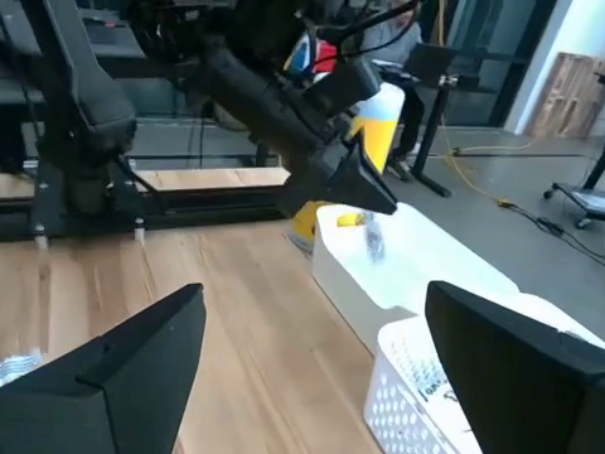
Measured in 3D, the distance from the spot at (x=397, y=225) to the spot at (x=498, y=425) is 46 centimeters.
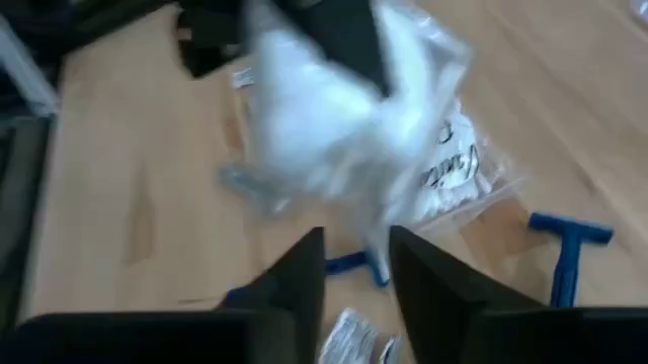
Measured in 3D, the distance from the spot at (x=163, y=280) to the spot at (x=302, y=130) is 21 centimeters.
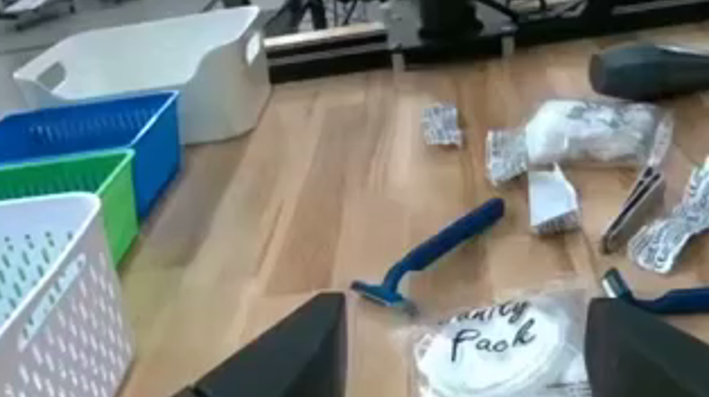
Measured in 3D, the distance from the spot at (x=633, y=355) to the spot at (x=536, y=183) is 33 centimeters.
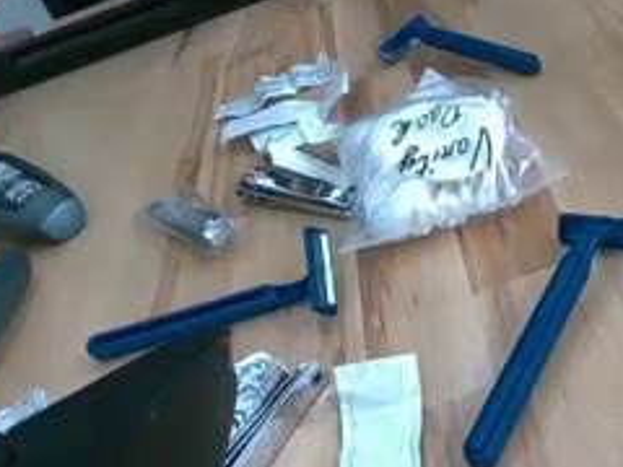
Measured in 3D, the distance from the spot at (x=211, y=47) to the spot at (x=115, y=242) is 25 centimeters.
